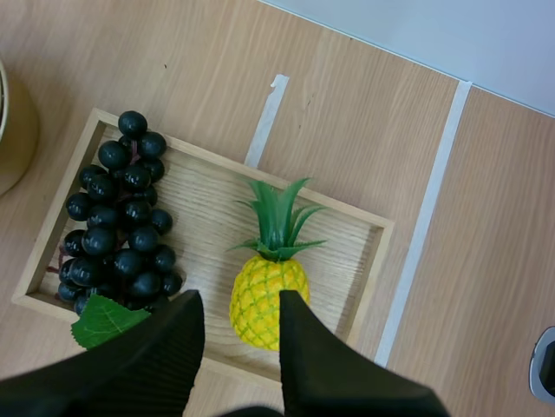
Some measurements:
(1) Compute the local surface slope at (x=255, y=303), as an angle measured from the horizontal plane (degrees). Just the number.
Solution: 24
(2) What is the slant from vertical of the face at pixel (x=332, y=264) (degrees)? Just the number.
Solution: 90
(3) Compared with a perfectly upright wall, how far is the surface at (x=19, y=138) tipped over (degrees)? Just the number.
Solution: 12
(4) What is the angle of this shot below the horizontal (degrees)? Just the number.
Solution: 84
